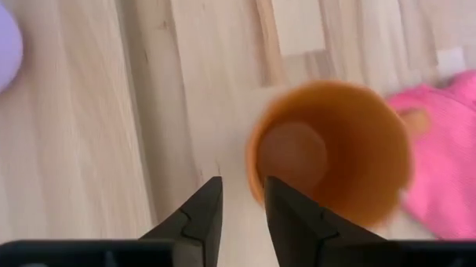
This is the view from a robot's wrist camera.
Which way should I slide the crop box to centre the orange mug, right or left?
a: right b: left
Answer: a
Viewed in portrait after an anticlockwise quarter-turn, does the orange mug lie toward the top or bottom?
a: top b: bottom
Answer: a
